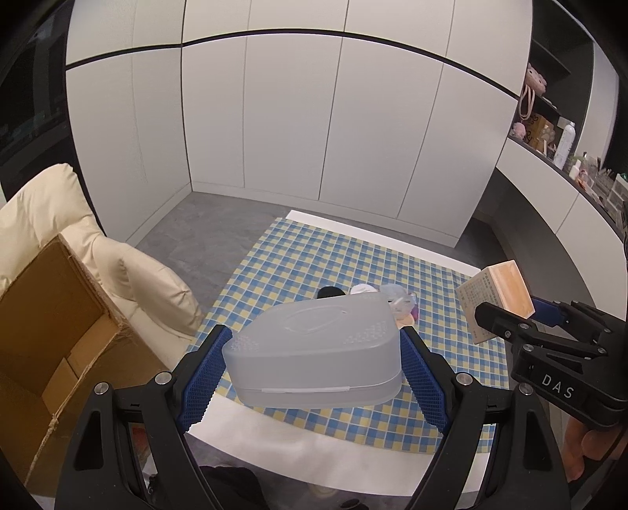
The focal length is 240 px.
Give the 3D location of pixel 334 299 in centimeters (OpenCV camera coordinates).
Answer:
(1.4, 2.2, 15.2)

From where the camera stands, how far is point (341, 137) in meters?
1.075

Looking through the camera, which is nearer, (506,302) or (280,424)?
(506,302)

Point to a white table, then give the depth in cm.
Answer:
(314, 451), 24.9 cm

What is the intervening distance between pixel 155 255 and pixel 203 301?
0.435 meters

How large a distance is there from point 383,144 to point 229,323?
108.8 cm

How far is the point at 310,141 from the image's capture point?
1.125 meters

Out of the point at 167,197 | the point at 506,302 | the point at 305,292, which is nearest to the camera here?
the point at 506,302

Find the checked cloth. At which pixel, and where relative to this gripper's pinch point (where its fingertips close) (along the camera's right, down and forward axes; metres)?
(298,251), offset (-0.028, -0.064, 0.379)

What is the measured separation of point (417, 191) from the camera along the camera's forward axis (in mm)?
1176

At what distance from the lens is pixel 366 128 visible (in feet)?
3.320

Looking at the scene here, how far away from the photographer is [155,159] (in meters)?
1.033

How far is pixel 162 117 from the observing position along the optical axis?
3.095 feet

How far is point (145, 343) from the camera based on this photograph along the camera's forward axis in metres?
0.208

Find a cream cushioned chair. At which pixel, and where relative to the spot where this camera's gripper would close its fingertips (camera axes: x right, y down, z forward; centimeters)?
(130, 271), offset (-32.9, -2.4, 21.4)

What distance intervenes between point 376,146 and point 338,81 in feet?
1.230

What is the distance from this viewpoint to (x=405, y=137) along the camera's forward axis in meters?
0.993

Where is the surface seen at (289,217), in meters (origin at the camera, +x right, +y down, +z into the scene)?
(-0.058, -0.119, 0.593)

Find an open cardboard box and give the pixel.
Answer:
[59,334]

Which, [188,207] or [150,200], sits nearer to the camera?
[150,200]

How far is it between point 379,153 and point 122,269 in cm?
116.5

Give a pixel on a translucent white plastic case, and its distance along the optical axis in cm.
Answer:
(314, 353), 9.1 cm
